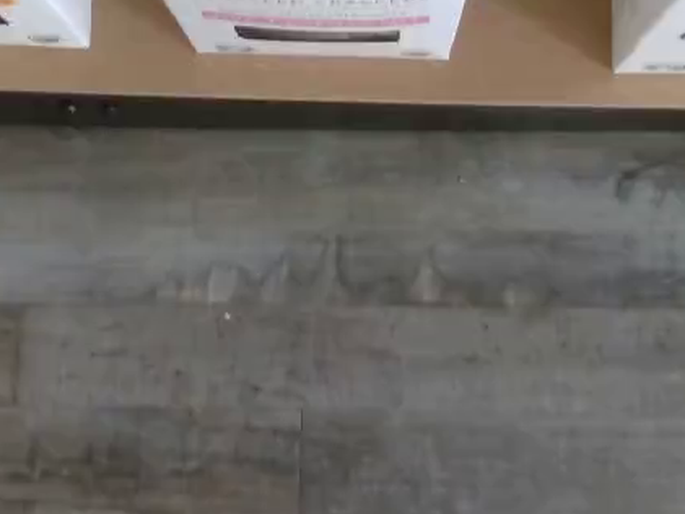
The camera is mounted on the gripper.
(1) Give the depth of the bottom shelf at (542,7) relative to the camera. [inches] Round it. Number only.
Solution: 18
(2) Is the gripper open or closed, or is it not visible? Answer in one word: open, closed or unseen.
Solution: unseen
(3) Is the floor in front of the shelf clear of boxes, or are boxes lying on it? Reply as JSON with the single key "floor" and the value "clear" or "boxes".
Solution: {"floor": "clear"}
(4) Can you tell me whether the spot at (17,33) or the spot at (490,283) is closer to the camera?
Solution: spot at (17,33)
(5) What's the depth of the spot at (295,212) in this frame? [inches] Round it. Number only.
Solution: 21
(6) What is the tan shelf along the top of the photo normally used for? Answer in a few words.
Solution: Holding or displaying goods
